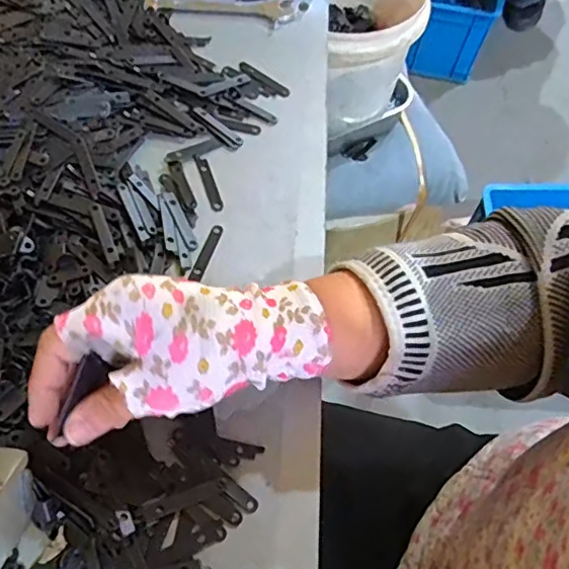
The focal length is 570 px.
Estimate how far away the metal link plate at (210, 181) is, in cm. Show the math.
Endpoints: (200, 157), (219, 212)
True span ≈ 4.4 cm
Span in pixels = √((219 − 200)² + (212 − 157)²) = 58 px
Distance from the camera = focal length × true span ÷ span in pixels = 570 × 4.4 ÷ 58 = 43.2 cm
